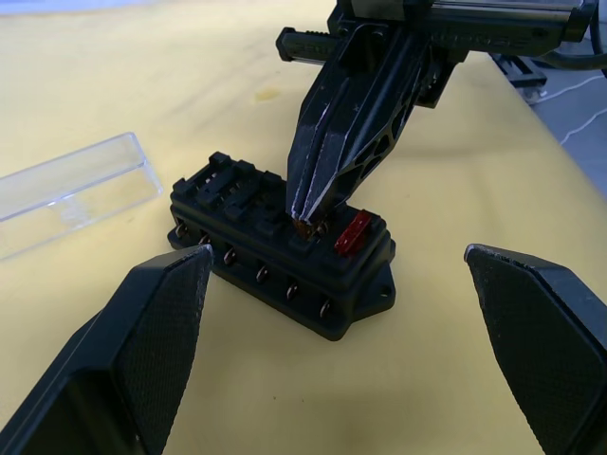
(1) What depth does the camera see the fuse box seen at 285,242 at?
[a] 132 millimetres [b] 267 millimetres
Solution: [a] 132 millimetres
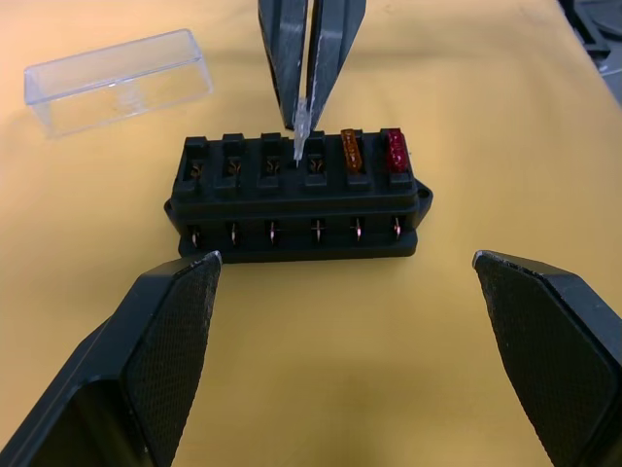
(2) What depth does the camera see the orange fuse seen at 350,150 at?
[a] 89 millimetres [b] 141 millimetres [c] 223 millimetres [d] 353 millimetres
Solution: [b] 141 millimetres
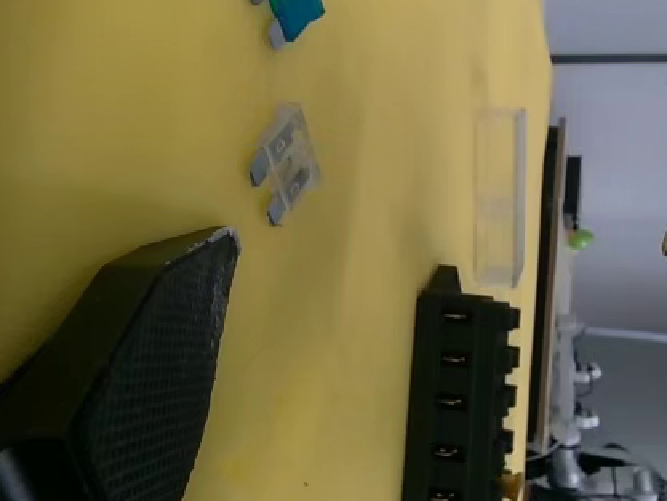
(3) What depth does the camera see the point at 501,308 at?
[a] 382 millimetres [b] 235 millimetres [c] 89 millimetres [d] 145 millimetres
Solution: [b] 235 millimetres
